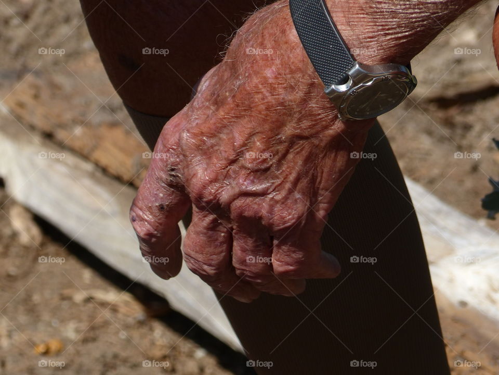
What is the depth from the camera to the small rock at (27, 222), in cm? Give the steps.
Opposite edges: (14, 203), (37, 246)
Physical size parallel to the image plane ≈ 27.2 cm
Size in the image = sqrt((37 - 14)^2 + (246 - 203)^2) = 49 px
Focal length ≈ 560 px
Depth = focal length * physical size / size in the image = 560 * 27.2 / 49 = 310.9 cm
